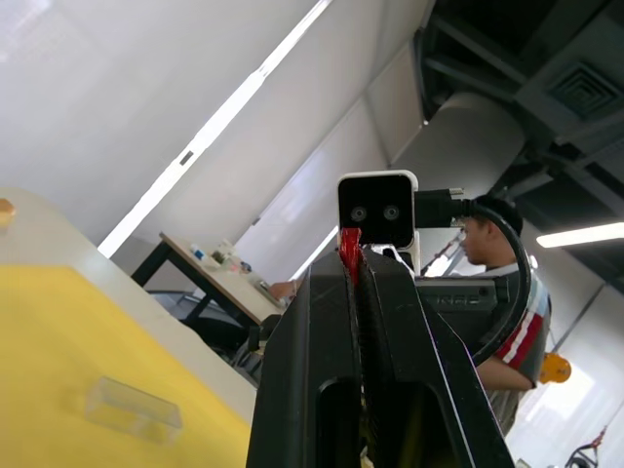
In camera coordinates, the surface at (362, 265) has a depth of 0.089 m.
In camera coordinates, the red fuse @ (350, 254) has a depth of 0.097 m.
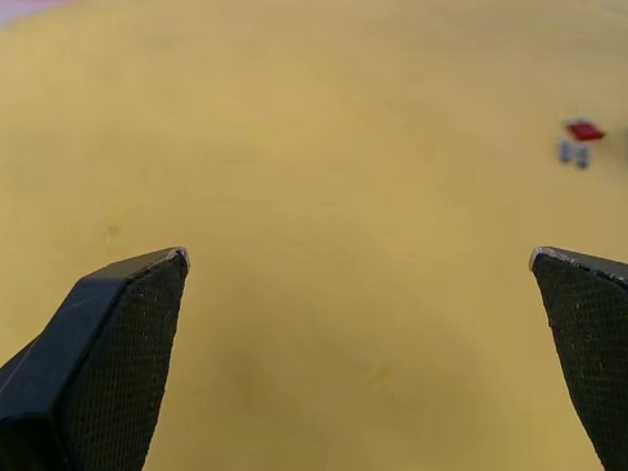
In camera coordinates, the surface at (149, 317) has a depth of 0.082 m.
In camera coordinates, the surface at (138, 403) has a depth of 0.076 m.
